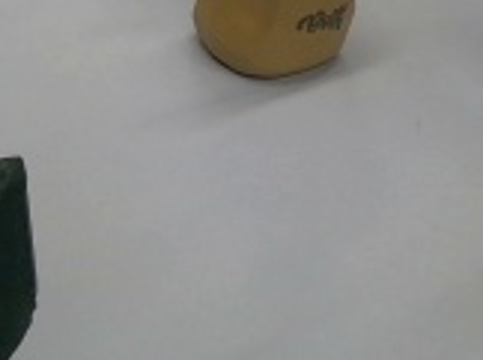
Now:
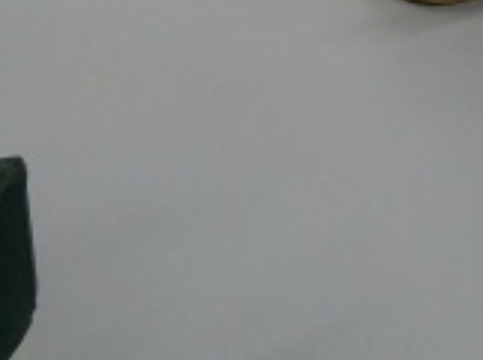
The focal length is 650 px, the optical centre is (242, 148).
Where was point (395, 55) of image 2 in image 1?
[218, 140]
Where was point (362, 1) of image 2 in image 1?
[193, 78]
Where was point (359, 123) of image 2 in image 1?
[165, 225]
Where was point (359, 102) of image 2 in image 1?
[169, 200]
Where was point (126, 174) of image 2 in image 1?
out of view
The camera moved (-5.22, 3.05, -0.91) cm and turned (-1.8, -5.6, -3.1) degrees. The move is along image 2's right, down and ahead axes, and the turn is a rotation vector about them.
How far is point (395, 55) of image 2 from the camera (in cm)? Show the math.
Match in image 1: (218, 140)
Lens distortion: small
With the camera's turn undone = (218, 140) rotated by (1.8, 5.6, 3.1) degrees = (283, 120)
Shift in x = 283 - 395 = -112 px
Pixels from centre = 283 - 242 = 41 px
Depth = (focal length × move right - pixels from centre × move ahead) / shift = (650 × (-5.22) - 41 × (-0.91)) / (-112) = (-3393 - (-37.31)) / (-112) = -3355.69 / (-112) = 30.0 cm
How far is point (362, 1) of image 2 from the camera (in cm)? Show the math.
Match in image 1: (193, 78)
Lens distortion: small
With the camera's turn undone = (193, 78) rotated by (1.8, 5.6, 3.1) degrees = (261, 57)
Shift in x = 261 - 362 = -101 px
Pixels from centre = 261 - 242 = 19 px
Depth = (focal length × move right - pixels from centre × move ahead) / shift = (650 × (-5.22) - 19 × (-0.91)) / (-101) = (-3393 - (-17.29)) / (-101) = -3375.71 / (-101) = 33.4 cm
